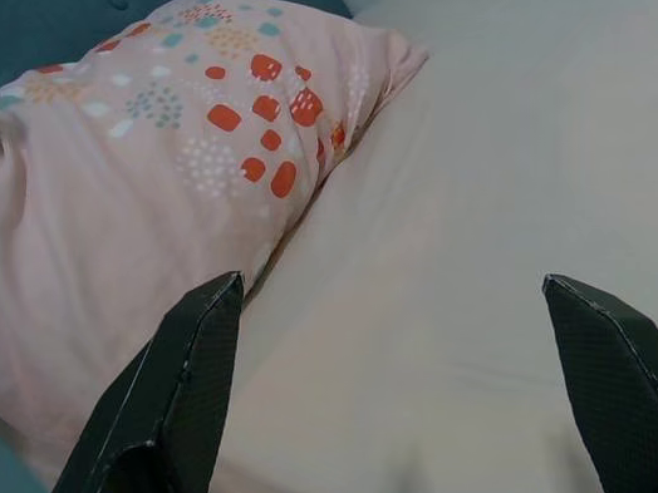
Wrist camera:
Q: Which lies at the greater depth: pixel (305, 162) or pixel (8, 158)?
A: pixel (305, 162)
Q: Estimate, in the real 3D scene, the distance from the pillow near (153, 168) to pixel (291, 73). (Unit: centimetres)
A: 19.9
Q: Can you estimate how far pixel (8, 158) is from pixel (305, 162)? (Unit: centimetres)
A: 26.6
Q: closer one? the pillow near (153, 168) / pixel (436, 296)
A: pixel (436, 296)
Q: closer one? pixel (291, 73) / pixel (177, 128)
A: pixel (177, 128)
